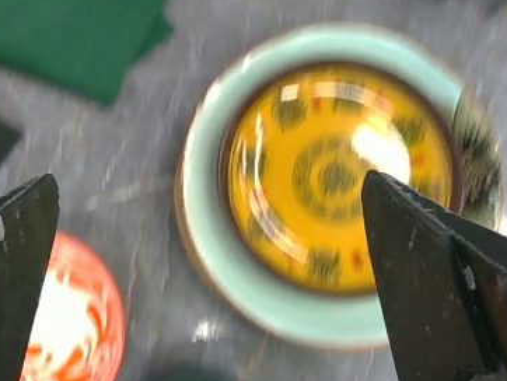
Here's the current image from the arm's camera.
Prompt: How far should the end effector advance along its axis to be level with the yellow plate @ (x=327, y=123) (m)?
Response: Approximately 0.145m

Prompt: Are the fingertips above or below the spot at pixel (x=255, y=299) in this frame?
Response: Above

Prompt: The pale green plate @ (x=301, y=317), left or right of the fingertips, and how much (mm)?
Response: Right: 53mm

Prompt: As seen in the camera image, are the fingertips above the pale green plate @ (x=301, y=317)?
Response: Yes

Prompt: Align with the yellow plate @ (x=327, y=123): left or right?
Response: Right

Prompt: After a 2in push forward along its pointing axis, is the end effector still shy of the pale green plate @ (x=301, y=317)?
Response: No

